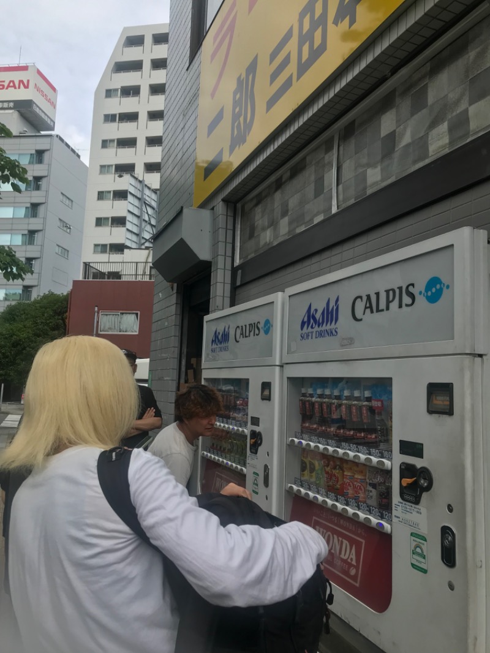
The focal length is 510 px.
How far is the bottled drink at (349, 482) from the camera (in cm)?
289.6
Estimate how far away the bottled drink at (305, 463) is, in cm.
337.9
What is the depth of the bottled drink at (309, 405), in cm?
336.1
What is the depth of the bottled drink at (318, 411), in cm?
325.2
